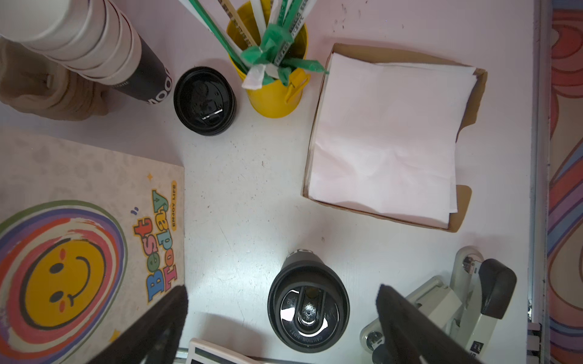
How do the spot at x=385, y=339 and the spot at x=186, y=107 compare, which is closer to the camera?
the spot at x=385, y=339

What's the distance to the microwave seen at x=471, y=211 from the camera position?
The camera can't see the microwave from here.

